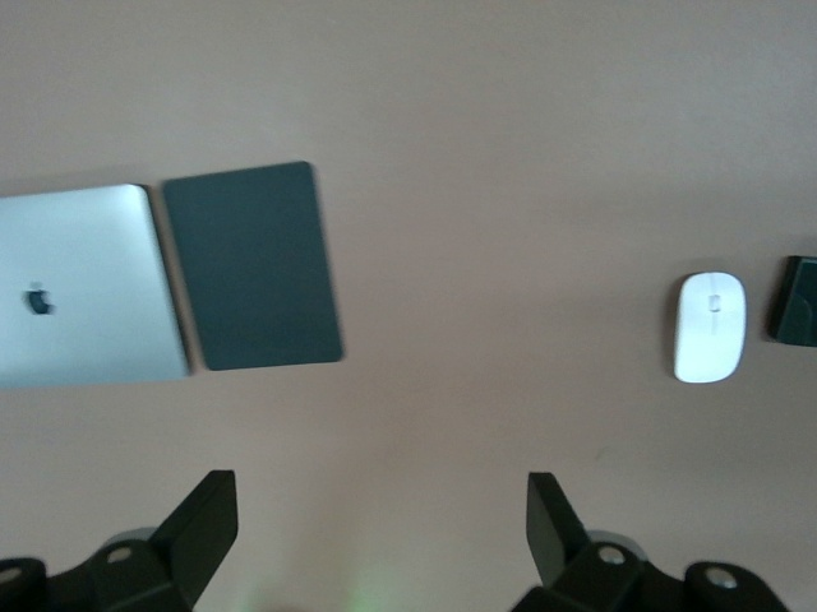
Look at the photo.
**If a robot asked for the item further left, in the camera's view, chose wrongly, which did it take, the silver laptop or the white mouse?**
the white mouse

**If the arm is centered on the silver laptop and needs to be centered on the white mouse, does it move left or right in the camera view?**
right

